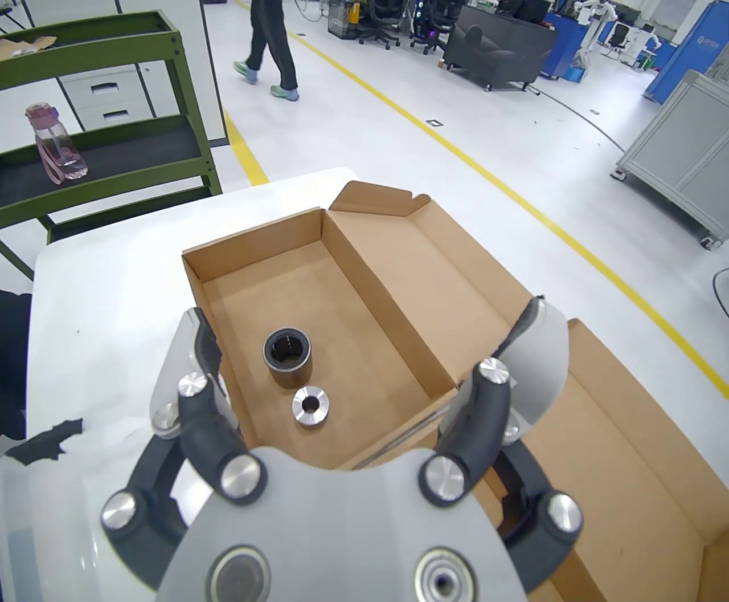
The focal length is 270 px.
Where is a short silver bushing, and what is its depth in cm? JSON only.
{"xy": [310, 406], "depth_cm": 28.9}
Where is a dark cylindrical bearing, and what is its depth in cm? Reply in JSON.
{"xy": [287, 350], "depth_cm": 31.6}
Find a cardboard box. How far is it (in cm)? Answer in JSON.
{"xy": [398, 301], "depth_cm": 33.7}
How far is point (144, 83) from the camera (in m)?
1.314
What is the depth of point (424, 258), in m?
0.449
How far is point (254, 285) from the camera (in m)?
0.407
